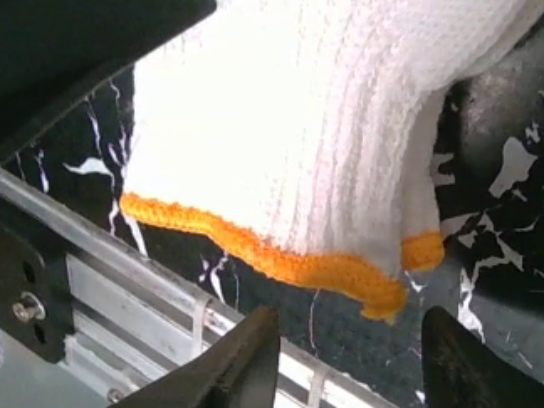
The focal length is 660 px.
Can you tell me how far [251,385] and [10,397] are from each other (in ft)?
1.012

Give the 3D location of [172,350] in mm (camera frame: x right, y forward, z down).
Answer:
(-37, 250, 55)

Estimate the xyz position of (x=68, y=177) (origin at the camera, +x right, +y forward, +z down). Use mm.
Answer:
(-69, 239, -9)

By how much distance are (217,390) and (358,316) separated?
9.4 cm

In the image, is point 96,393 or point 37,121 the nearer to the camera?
point 37,121

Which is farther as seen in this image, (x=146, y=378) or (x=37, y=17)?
(x=146, y=378)

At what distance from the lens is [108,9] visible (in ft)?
0.424

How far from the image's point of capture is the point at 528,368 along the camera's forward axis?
0.501ft

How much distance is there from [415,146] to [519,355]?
6.2cm

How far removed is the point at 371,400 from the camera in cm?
19.4

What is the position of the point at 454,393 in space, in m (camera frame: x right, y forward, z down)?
(0.028, 0.096, 0.029)

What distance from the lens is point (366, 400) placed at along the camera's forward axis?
195mm

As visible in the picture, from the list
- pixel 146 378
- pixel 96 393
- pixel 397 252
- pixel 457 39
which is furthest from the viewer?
pixel 96 393

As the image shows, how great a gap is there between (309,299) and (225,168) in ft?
0.185

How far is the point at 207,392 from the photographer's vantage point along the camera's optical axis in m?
0.093

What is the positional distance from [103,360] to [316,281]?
0.165m

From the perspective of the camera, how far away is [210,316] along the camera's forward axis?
22.5 centimetres

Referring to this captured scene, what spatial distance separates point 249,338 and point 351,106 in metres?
0.048

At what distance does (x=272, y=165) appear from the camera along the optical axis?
14.4cm

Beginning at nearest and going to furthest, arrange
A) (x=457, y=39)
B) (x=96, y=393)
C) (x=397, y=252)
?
(x=457, y=39)
(x=397, y=252)
(x=96, y=393)

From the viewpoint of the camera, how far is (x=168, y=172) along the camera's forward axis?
16.0 centimetres

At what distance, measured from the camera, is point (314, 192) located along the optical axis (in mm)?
140

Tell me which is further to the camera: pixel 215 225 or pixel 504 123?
pixel 215 225
